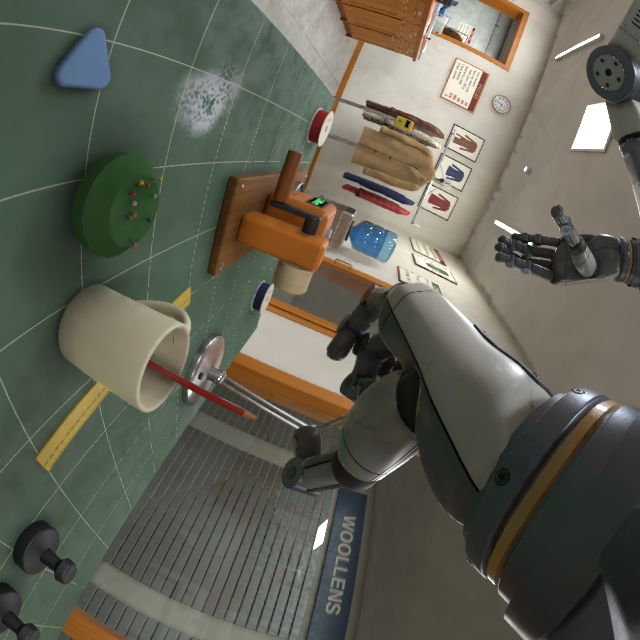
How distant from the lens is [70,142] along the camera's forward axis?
0.134 metres

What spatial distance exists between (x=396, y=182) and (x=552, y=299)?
182.5 centimetres

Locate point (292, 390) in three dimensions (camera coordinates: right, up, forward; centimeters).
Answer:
(-9.6, -24.5, 107.1)

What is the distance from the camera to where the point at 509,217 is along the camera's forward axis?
10.544ft

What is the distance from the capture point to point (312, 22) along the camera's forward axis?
1.823 m

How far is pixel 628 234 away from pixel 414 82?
3.572 m

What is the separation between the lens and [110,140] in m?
0.168

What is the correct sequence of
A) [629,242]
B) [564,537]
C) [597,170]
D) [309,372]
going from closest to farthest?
1. [564,537]
2. [629,242]
3. [309,372]
4. [597,170]

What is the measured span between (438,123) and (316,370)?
4.209m

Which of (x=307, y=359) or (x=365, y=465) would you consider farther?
(x=307, y=359)

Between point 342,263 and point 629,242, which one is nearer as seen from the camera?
point 629,242

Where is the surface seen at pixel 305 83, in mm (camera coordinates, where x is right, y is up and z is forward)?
(-27, 437, 465)

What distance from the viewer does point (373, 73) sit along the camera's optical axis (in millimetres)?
3456

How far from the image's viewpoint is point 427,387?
0.282 feet

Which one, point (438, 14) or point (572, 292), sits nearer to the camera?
point (572, 292)

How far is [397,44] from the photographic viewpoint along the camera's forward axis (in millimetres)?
2412

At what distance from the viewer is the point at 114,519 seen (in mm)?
386

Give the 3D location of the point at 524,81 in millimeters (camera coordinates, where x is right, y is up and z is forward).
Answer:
(3007, 3507, 2957)

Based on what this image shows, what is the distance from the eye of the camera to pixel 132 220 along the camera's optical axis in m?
0.190

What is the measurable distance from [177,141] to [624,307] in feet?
7.239

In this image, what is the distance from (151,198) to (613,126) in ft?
1.730

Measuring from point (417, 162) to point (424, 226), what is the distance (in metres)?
1.798

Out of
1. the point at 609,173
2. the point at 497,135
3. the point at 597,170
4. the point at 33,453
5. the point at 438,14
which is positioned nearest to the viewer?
the point at 33,453
